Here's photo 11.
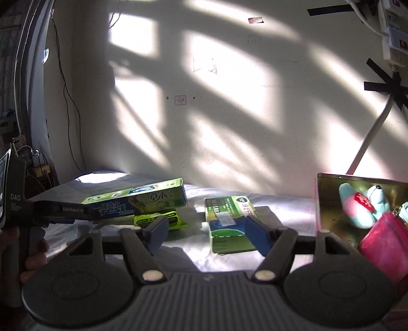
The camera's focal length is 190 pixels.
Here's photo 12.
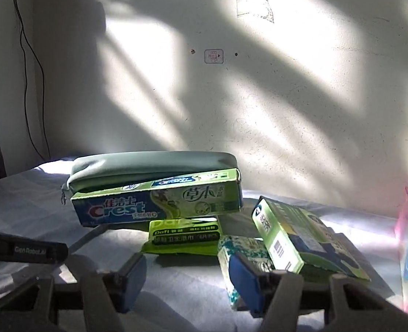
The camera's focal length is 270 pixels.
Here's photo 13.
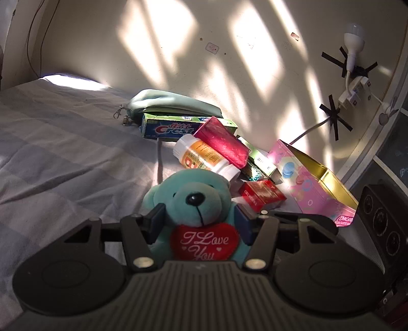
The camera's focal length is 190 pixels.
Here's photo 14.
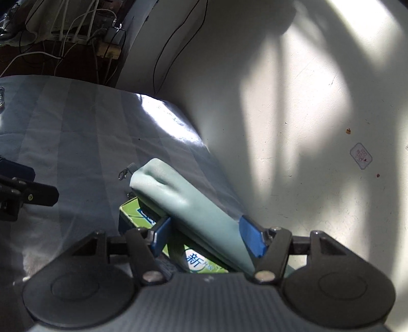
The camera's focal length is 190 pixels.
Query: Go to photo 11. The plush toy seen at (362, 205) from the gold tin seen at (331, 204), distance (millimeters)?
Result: 101 mm.
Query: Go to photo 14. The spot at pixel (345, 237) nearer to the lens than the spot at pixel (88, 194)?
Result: No.
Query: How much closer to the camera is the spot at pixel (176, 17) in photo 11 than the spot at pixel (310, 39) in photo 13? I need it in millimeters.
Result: 74 mm.
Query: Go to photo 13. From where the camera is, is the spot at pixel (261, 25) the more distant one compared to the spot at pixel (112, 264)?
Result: Yes.
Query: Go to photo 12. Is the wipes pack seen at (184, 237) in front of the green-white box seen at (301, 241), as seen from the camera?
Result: No.
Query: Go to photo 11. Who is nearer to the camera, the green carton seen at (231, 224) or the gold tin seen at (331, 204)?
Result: The green carton.
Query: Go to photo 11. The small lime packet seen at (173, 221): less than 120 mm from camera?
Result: No.
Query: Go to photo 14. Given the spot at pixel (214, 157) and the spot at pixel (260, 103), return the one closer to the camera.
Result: The spot at pixel (260, 103).
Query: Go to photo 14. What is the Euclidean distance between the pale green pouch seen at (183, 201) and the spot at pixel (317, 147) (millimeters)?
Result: 226 mm.
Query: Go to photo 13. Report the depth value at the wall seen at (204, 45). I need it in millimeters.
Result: 447 mm.
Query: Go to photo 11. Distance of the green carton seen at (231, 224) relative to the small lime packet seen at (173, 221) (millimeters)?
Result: 91 mm.
